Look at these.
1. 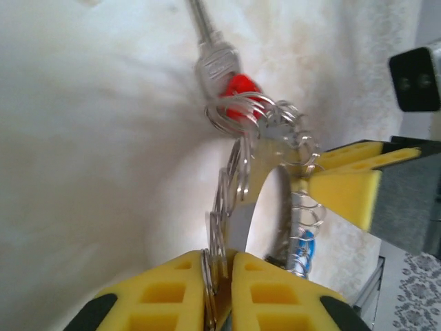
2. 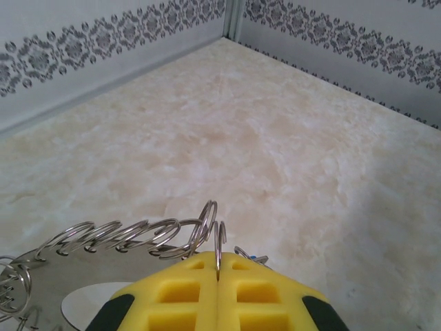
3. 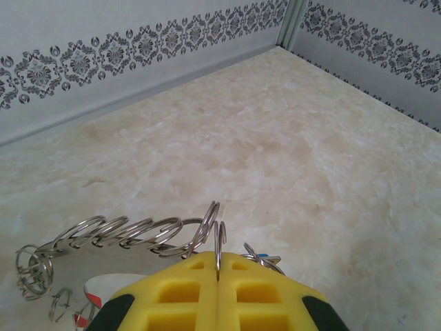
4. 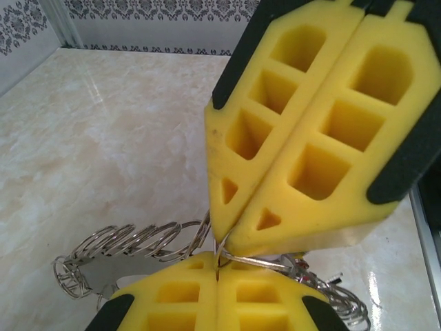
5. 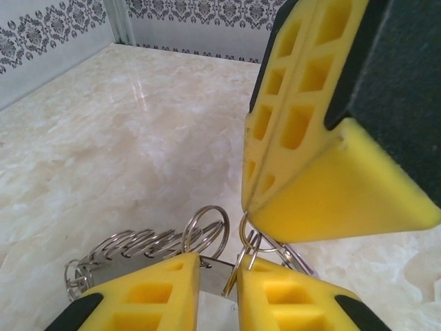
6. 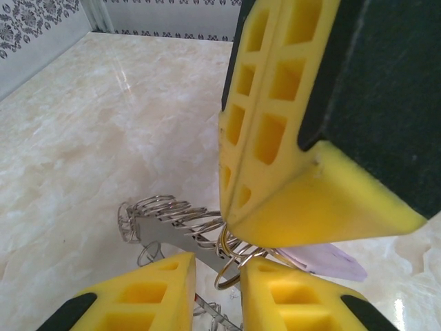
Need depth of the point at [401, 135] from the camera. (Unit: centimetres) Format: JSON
{"estimate_cm": 4.4}

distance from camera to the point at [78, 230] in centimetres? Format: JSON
{"estimate_cm": 29.3}

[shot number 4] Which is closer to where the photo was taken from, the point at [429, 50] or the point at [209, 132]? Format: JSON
{"estimate": "point at [429, 50]"}

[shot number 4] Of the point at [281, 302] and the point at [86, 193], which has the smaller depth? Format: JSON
{"estimate": "point at [281, 302]"}

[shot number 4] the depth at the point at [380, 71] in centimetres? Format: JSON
{"estimate_cm": 5.7}

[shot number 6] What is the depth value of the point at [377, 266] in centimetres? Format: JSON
{"estimate_cm": 23.8}

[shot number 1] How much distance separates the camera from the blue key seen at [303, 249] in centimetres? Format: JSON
{"estimate_cm": 20.4}

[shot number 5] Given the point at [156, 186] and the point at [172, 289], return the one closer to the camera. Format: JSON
{"estimate": "point at [172, 289]"}

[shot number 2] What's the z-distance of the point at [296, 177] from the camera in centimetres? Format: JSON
{"estimate_cm": 40.5}

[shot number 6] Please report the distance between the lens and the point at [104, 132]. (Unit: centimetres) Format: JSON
{"estimate_cm": 39.3}

